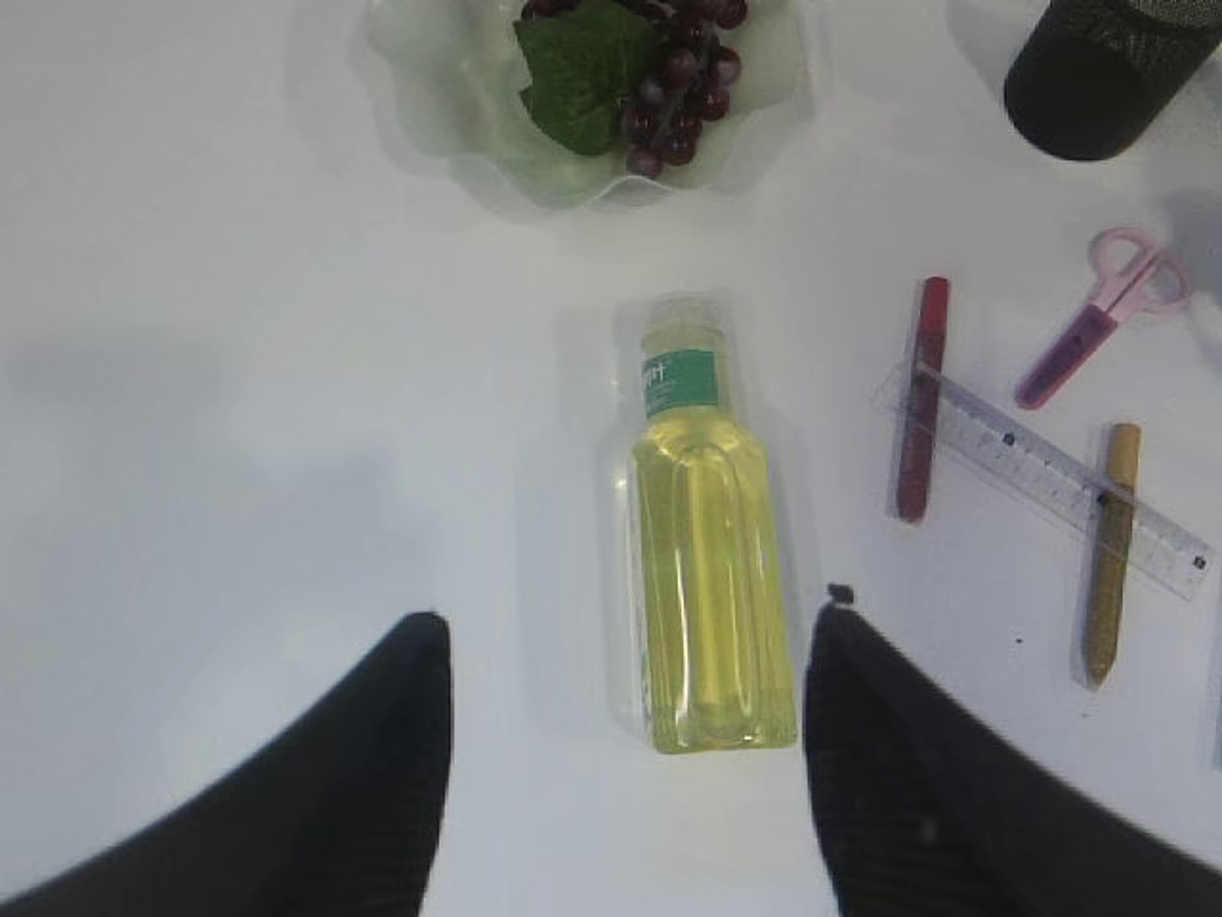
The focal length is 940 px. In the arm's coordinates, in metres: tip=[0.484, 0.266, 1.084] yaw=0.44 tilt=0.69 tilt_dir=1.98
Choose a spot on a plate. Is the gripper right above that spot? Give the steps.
Plate: at (459, 134)
Where the gripper would land: (597, 725)
Gap right in the image ≈ -0.077 m
Gap up in the image ≈ 0.289 m
Image right, in the arm's axes = (cos(yaw), sin(yaw)) = (cos(0.44), sin(0.44)) = (0.905, 0.426)
Image up, in the arm's axes = (-sin(yaw), cos(yaw)) = (-0.426, 0.905)
Move = gap right × image right + gap up × image up = -0.077 × (0.905, 0.426) + 0.289 × (-0.426, 0.905) = (-0.193, 0.229) m
Goal = tip + move = (0.484, 0.266) + (-0.193, 0.229) = (0.291, 0.495) m
Distance to move = √((-0.193)² + 0.229²) = 0.299 m
Lined up (within 0.02 m)? 0.299 ≥ 0.02, so no
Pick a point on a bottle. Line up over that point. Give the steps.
Bottle: at (707, 574)
Where the gripper would land: (597, 725)
Gap right in the image ≈ 0.046 m
Gap up in the image ≈ 0.061 m
Image right, in the arm's axes = (cos(yaw), sin(yaw)) = (cos(0.44), sin(0.44)) = (0.905, 0.426)
Image up, in the arm's axes = (-sin(yaw), cos(yaw)) = (-0.426, 0.905)
Move = gap right × image right + gap up × image up = 0.046 × (0.905, 0.426) + 0.061 × (-0.426, 0.905) = (0.016, 0.075) m
Goal = tip + move = (0.484, 0.266) + (0.016, 0.075) = (0.500, 0.341) m
Distance to move = √(0.016² + 0.075²) = 0.077 m
Lined up already (within 0.02 m)? 0.077 ≥ 0.02, so no
